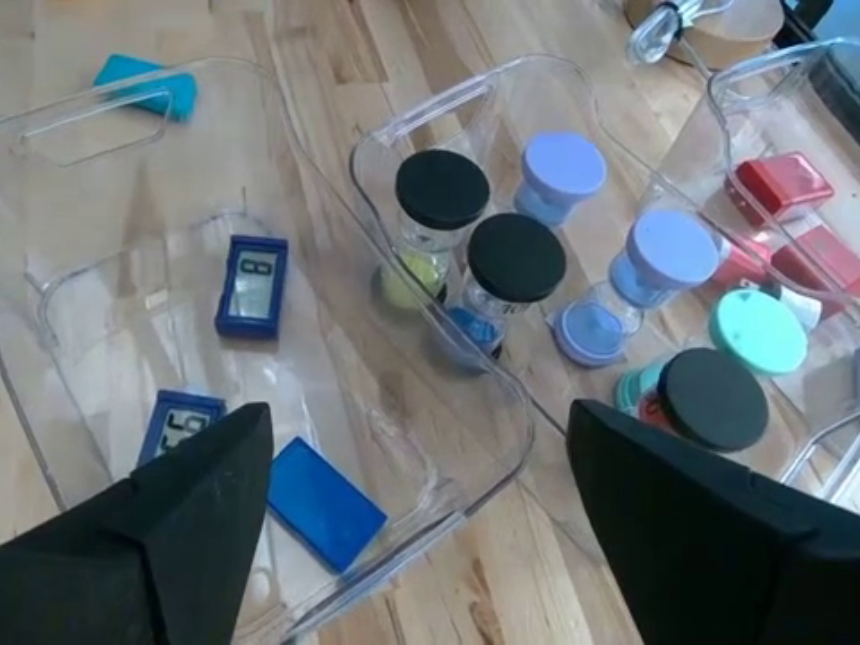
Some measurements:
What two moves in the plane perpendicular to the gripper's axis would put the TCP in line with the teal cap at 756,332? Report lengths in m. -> 0.165 to the right, 0.041 down
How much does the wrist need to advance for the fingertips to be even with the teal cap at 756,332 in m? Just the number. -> 0.152
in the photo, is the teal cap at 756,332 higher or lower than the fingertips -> higher
